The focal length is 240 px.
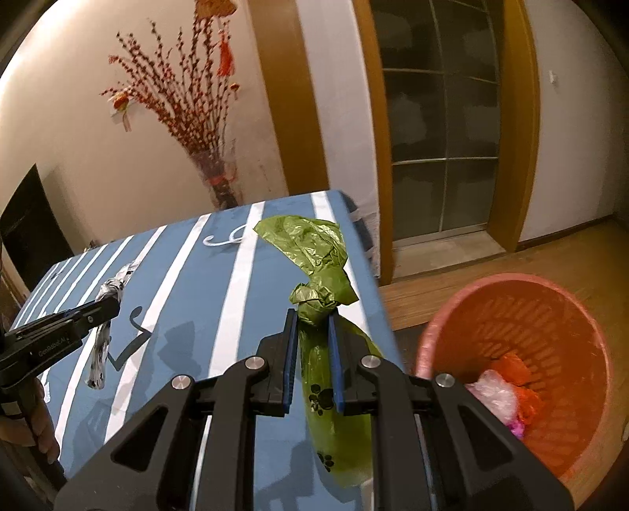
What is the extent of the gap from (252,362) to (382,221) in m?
1.024

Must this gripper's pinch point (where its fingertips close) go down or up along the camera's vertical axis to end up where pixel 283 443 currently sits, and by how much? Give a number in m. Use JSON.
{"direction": "down", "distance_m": 0.108}

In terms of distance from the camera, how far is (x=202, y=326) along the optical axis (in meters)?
0.255

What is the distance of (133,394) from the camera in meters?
0.179

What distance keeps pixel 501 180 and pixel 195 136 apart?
165.6cm

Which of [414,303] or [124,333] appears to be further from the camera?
[414,303]

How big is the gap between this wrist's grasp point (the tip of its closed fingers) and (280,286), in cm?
16.8

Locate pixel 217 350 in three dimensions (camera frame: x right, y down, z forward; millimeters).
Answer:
(-101, 99, 225)

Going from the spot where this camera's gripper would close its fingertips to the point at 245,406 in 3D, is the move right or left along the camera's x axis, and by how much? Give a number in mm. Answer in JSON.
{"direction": "left", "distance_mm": 20}

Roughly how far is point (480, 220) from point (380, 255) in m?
0.943

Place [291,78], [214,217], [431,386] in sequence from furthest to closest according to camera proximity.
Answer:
[291,78] → [214,217] → [431,386]

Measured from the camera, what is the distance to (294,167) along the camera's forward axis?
86.6cm

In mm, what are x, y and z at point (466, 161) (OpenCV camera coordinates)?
(917, -564, 1171)

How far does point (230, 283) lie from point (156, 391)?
172 mm

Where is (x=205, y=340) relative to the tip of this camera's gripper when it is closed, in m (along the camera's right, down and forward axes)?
(-0.121, 0.057, 0.109)

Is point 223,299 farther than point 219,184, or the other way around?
point 219,184

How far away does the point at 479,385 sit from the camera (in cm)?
26.2

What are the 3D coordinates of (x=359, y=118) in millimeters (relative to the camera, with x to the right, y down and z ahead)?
(166, -500, 778)

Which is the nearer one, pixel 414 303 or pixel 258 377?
pixel 258 377

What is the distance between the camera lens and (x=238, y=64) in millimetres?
608

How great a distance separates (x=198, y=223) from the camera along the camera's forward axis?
49.4cm

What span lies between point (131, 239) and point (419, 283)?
131.2cm

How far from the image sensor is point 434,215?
138.3cm

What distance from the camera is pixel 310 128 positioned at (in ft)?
2.554

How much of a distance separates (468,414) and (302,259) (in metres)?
0.117

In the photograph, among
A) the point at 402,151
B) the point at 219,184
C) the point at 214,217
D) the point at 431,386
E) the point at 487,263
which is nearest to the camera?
the point at 431,386

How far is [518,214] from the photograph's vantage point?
1.078 m
